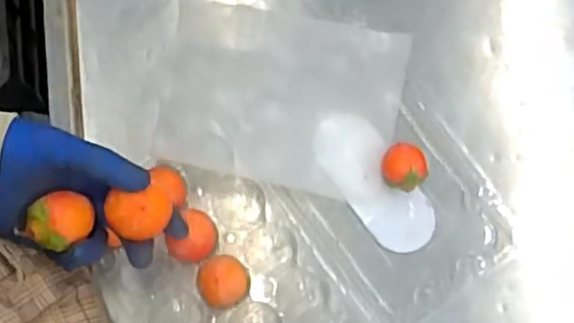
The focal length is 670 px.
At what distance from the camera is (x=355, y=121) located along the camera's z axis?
0.573m

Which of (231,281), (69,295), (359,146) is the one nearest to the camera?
(69,295)

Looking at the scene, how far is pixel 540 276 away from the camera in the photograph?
1.844ft

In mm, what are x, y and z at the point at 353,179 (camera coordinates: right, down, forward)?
(56, 16, 567)

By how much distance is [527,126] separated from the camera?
592mm

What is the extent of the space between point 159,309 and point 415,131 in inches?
10.35

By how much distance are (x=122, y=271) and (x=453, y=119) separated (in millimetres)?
310

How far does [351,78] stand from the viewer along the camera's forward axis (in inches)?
22.38

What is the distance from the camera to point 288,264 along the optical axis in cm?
54.3

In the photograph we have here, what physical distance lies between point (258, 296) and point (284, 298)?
0.034 metres

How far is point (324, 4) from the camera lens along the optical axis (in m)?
0.614

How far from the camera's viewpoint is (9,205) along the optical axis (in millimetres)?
404

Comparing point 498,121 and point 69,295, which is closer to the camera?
point 69,295

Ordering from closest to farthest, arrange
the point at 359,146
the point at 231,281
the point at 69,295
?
the point at 69,295
the point at 231,281
the point at 359,146

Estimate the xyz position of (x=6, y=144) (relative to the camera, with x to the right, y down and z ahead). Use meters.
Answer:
(-0.162, -0.010, 0.383)

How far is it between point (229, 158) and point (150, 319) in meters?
0.143

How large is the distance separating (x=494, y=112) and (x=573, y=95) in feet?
0.234

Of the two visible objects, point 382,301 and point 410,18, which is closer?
point 382,301

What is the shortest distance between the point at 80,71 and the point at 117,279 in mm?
185

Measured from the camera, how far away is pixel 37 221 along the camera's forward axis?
39.3cm

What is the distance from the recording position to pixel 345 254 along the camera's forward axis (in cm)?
55.1

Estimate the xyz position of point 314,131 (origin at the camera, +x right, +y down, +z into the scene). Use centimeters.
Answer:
(2.3, -2.4, 56.9)

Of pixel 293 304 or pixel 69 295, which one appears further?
pixel 293 304
